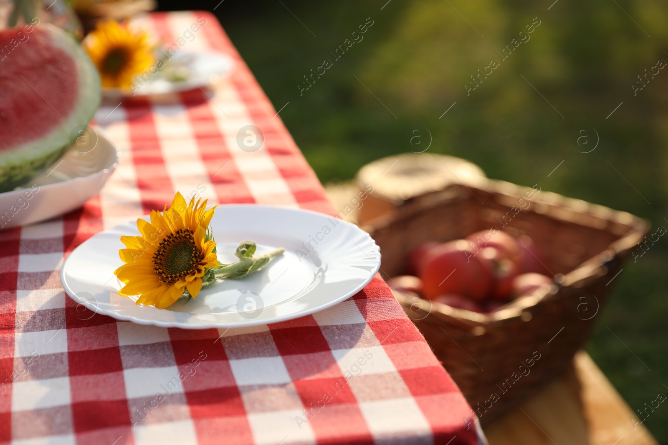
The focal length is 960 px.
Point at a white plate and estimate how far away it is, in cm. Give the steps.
Pixel: (247, 295)
Edge pixels: (63, 287), (378, 257)
Size in pixels = sqrt((378 - 63)^2 + (287 - 257)^2) = 316 px
Actual size ≈ 21.2 cm
Depth = focal length * actual size / size in pixels = 960 * 21.2 / 316 = 64.4 cm
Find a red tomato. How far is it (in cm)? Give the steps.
Pixel: (454, 271)
Edge pixels: (421, 263), (491, 280)
Size in pixels = sqrt((491 - 421)^2 + (280 - 263)^2) = 72 px
Actual size ≈ 8.3 cm
Depth = focal length * actual size / size in pixels = 960 * 8.3 / 72 = 110.7 cm
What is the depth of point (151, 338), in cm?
59.9
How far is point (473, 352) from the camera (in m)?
0.95
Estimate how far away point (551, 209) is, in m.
1.26
